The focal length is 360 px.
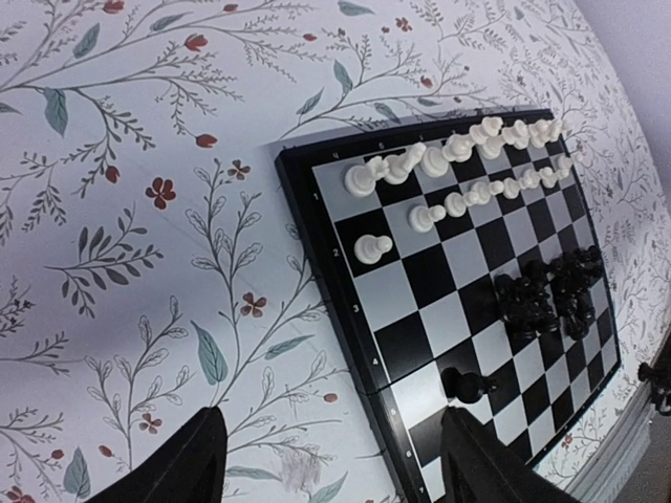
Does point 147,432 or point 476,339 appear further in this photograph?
point 476,339

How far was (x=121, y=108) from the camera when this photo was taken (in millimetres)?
174

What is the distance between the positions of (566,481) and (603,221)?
0.28 meters

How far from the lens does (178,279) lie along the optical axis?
174 mm

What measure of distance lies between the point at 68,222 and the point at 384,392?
197 millimetres

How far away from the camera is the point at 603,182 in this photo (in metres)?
0.34

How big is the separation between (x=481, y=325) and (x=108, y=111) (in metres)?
0.27

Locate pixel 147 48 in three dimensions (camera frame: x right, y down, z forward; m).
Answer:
(-0.118, -0.126, 0.183)

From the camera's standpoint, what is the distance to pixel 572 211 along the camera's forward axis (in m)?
0.28

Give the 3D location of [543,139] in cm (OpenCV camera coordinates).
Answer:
(17.8, -9.0, 25.8)

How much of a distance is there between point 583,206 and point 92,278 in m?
0.39

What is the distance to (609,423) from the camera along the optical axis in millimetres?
292

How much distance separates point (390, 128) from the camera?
215 mm

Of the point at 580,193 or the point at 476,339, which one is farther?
the point at 580,193

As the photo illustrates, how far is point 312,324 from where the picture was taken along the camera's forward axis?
0.640 feet

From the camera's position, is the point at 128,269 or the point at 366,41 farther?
the point at 366,41

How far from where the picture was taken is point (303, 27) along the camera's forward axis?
22.4cm

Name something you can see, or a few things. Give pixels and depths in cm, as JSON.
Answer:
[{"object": "lone black pawn", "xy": [469, 385], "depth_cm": 19.1}, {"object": "white rows", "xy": [451, 157], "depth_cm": 20.0}]
